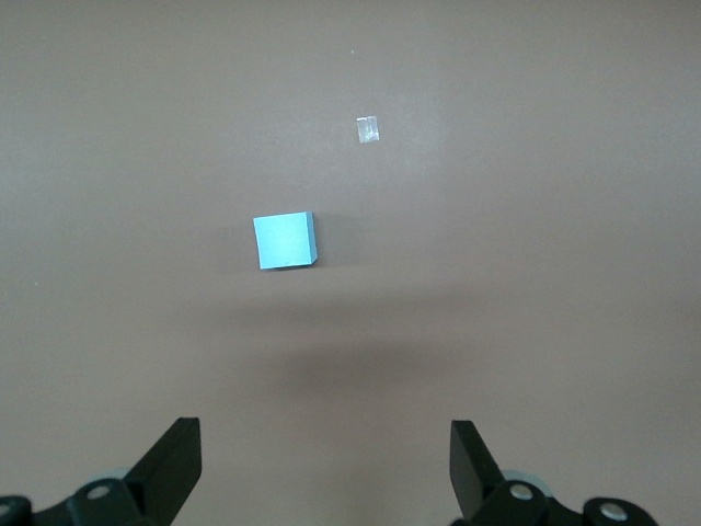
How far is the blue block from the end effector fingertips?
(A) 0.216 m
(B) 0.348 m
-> B
